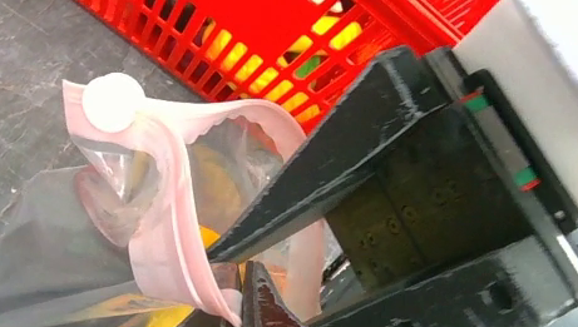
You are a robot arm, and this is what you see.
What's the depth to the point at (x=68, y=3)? Close to 47.5 centimeters.
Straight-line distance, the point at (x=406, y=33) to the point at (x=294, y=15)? roughly 8.1 centimeters
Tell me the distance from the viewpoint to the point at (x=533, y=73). It's 14.3 centimeters away.
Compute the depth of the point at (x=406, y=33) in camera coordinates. 31.4 centimeters, roughly.
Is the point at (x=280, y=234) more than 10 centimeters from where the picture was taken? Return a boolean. True
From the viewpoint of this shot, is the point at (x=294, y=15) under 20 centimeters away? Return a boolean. False
